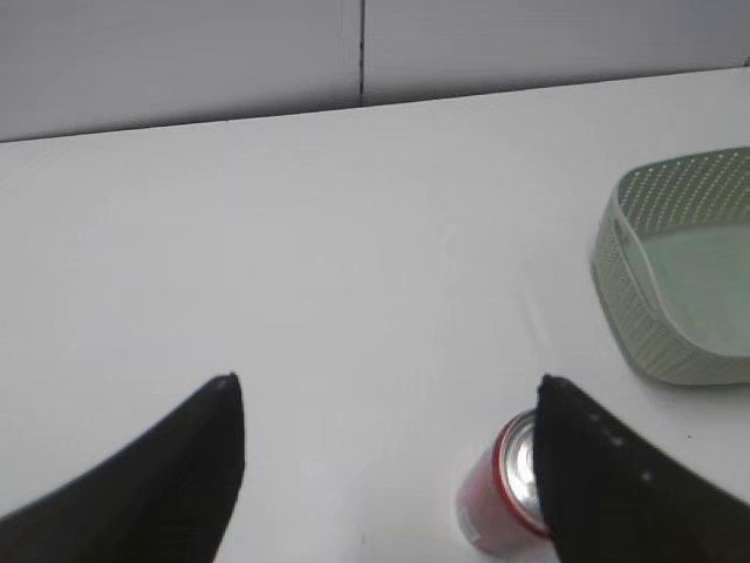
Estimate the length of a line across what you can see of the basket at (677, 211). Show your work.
True size ≈ 16.1 cm
Edge pixels: (671, 160), (671, 381)
Apparent size = 381 − 160 = 221 px
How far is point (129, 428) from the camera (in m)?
0.391
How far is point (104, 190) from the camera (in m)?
0.491
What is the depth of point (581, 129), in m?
0.555
